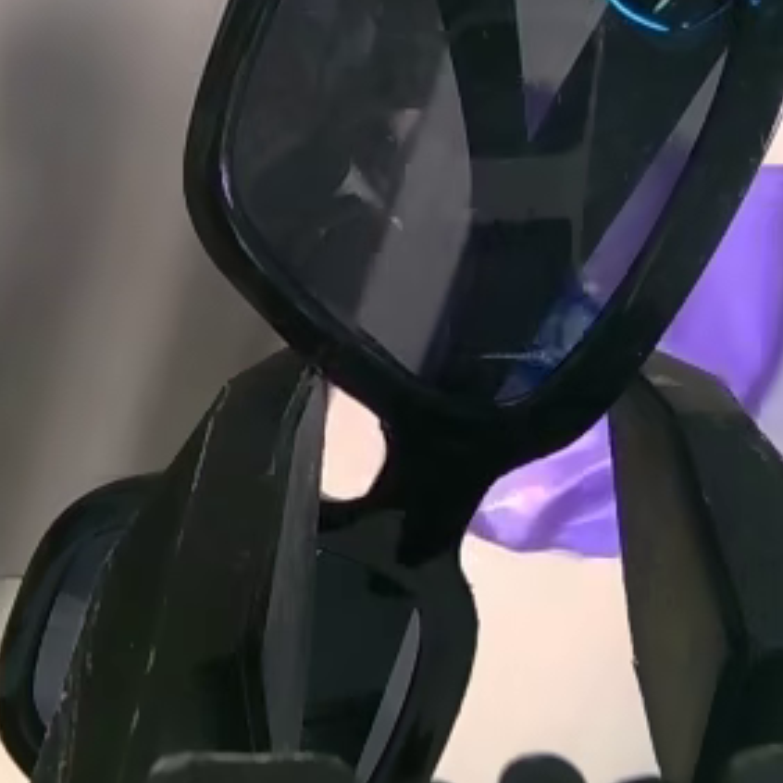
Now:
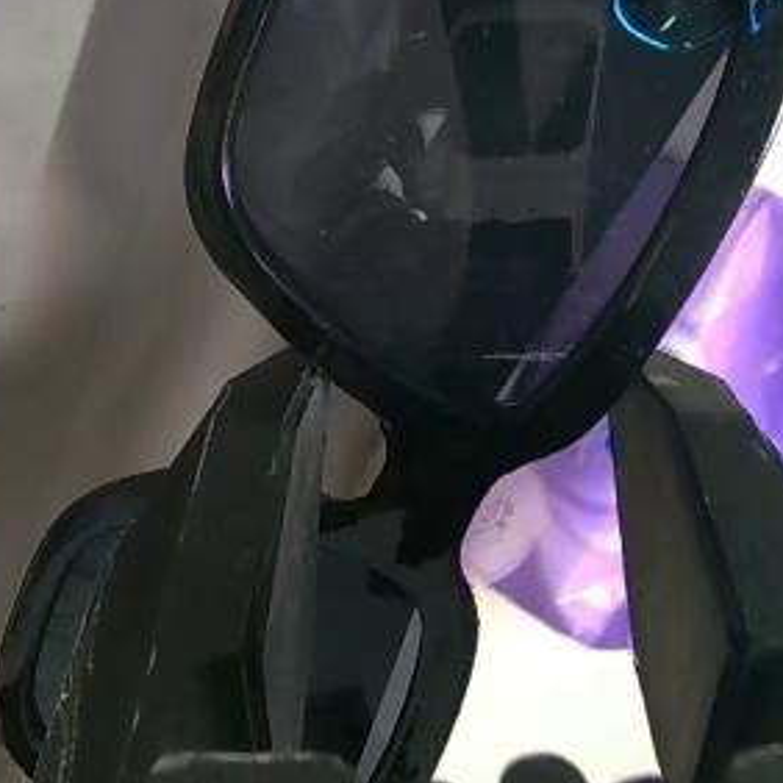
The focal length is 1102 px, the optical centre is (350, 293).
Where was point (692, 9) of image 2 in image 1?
moved
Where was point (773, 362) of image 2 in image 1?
hidden
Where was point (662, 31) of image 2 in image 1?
moved
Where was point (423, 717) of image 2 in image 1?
on the gripper
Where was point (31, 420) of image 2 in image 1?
out of view
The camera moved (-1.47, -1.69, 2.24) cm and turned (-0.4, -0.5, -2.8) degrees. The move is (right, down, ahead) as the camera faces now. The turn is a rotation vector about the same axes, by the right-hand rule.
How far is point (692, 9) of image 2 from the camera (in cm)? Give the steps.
In image 1: it moved, so can't triangulate
Depth ≈ 10.0 cm
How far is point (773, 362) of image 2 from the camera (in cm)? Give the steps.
In image 1: hidden, so can't triangulate
Depth ≈ 24.7 cm
